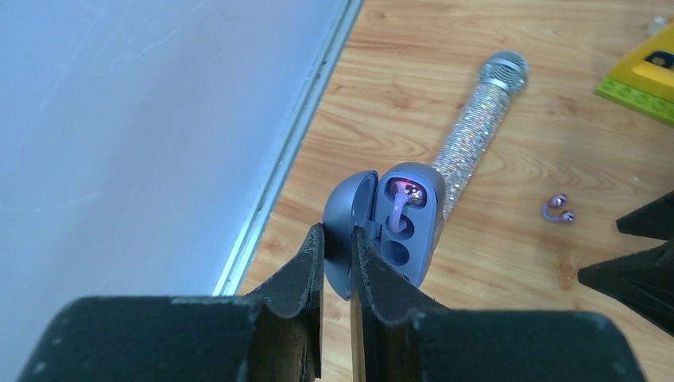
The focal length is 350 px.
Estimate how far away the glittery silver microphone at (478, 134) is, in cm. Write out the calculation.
True size ≈ 4.0 cm
Endpoints: (457, 122), (490, 141)
Size in the image = √((490 - 457)² + (141 - 122)²) = 38 px
Distance from the camera = focal length × true size / size in the image = 350 × 4.0 / 38 = 36.8 cm
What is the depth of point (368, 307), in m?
0.068
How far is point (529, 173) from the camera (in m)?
0.362
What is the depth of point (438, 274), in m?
0.358
